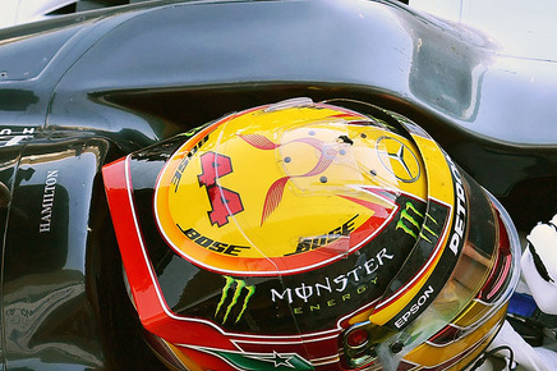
Prompt: What's the real length of the sponsor decal seen at 334,284, longest dimension in m?
Response: 0.09

Prompt: how far away is the sponsor decal seen at 334,284 from the tinted visor seen at 460,291
Answer in m.
Response: 0.11

